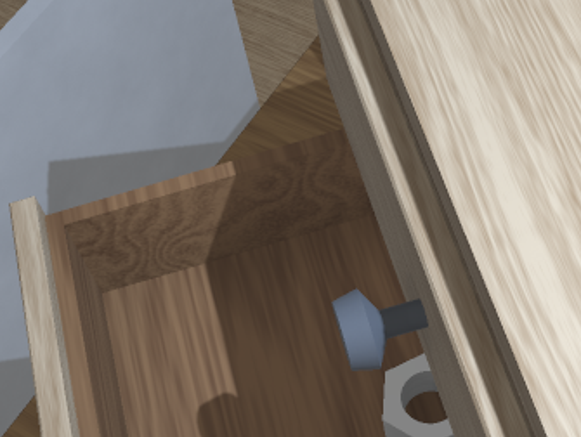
<question>How far is the surface at (23, 344) away from the surface at (196, 371) in inches? Format: JSON</question>
<answer>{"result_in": 24.5}</answer>
<question>Depth to the surface at (23, 344), please. Use inches. Format: JSON</question>
<answer>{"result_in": 44.1}</answer>
<question>Is it the case that the surface at (392, 123) is closer to the camera than the surface at (196, 371)? Format: JSON</question>
<answer>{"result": true}</answer>
<question>Any idea how far the surface at (156, 66) is from the surface at (293, 101) in inches? Format: JSON</question>
<answer>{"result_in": 6.9}</answer>
